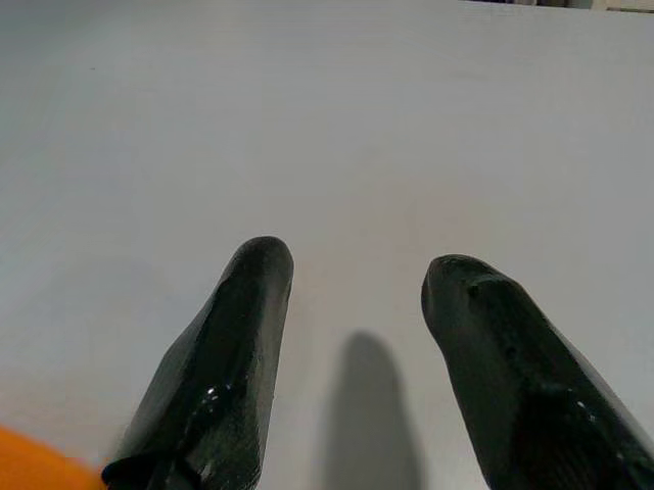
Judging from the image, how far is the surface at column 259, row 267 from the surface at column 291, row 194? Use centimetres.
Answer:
Approximately 10.7 centimeters.
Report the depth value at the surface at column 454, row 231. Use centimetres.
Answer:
I'd say 17.6 centimeters.
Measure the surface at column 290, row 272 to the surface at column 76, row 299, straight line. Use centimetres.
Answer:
That's roughly 7.8 centimeters.
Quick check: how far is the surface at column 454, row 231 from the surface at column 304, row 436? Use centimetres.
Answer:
About 10.6 centimeters apart.
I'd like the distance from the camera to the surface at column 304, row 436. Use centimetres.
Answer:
The surface at column 304, row 436 sits about 10.7 centimeters away.
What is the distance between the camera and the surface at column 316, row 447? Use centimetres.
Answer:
Maybe 10.5 centimeters.
